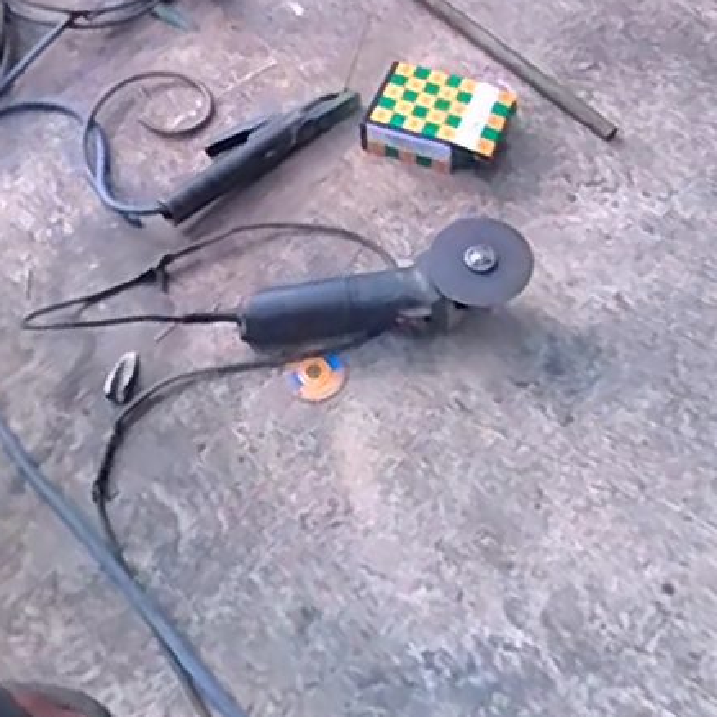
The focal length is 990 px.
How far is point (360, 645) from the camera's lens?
905mm

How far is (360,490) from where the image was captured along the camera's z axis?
97.5 centimetres

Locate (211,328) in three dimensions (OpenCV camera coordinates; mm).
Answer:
(-153, -36, 1050)

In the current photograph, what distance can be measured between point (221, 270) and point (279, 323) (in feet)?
0.305

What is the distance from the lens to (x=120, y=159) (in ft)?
3.903

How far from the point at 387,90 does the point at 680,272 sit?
0.404m

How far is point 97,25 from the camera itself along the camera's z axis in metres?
1.318

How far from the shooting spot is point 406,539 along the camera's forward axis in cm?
95.3

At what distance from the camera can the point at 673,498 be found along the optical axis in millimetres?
963

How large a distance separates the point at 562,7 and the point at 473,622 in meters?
0.856

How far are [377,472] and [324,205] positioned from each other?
0.333m

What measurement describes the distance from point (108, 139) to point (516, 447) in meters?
0.620

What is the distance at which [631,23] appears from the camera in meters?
1.323

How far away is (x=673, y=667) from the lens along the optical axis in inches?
35.04

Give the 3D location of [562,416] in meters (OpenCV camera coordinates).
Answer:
(0.202, 0.053, 1.008)

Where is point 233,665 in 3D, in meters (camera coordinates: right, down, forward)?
(-0.105, 0.252, 0.900)

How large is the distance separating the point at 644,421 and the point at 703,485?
0.259ft

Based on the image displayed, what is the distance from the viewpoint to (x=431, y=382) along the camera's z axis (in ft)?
3.376
